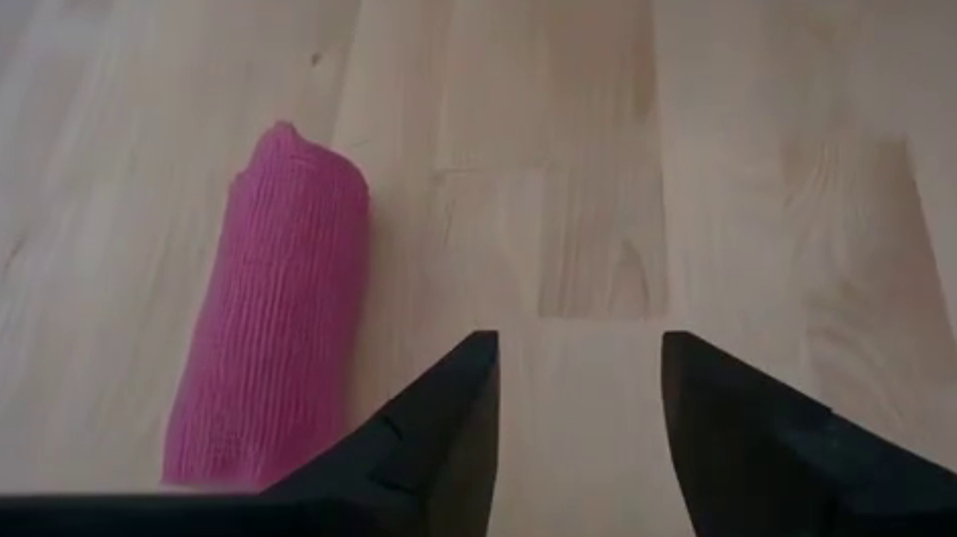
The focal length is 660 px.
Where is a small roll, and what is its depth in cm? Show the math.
Position in the image: (258, 418)
Edge pixels: (206, 297), (353, 336)
Size in the image = sqrt((353 - 206)^2 + (336 - 297)^2) = 152 px
True size: about 4.6 cm
Distance from the camera = focal length * true size / size in the image = 660 * 4.6 / 152 = 20.0 cm
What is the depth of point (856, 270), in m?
0.217
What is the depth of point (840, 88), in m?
0.248
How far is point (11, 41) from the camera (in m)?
0.320
